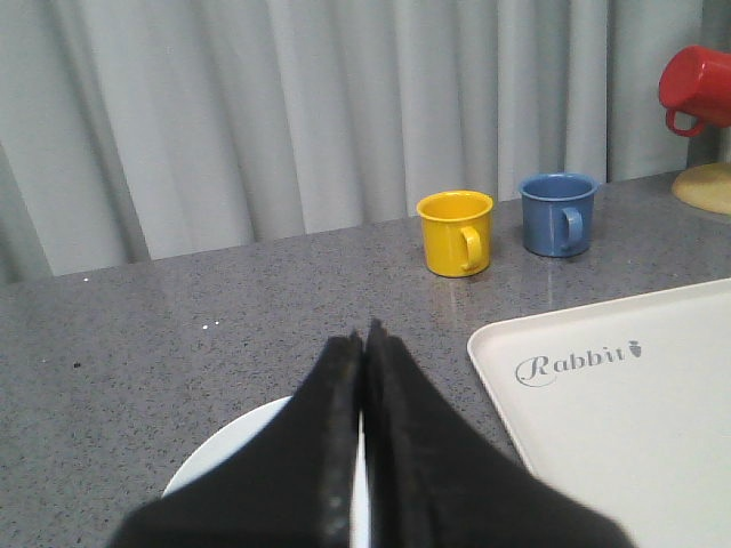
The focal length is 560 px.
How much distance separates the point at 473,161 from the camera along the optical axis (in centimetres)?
73.1

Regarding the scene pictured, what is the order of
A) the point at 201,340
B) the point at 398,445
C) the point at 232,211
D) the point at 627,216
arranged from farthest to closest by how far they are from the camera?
the point at 232,211, the point at 627,216, the point at 201,340, the point at 398,445

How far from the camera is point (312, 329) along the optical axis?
20.54 inches

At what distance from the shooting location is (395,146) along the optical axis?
0.708 m

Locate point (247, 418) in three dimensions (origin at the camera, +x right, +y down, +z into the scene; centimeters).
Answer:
(-8.2, 11.8, 38.9)

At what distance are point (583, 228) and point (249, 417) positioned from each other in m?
0.374

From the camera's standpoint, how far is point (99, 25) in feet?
1.957

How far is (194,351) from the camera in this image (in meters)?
0.516

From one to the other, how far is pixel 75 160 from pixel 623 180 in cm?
68.5

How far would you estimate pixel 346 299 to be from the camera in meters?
0.563

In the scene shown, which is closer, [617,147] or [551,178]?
[551,178]

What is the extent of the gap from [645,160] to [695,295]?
32.8 cm

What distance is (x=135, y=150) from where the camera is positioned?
2.159ft

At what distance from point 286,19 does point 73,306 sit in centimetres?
39.4

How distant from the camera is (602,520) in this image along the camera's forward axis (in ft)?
0.199

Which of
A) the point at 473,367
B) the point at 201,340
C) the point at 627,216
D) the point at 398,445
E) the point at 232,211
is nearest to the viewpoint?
the point at 398,445

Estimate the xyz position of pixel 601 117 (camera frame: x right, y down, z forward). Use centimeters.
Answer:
(29.6, -16.6, 71.0)

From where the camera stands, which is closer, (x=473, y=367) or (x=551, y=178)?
(x=473, y=367)

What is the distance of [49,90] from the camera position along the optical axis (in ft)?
2.048

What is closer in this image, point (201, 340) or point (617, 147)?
point (201, 340)

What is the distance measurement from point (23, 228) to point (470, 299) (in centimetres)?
55.0

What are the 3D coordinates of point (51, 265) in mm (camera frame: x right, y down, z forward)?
(-393, 21, 706)

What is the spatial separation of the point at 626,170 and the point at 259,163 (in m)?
0.484
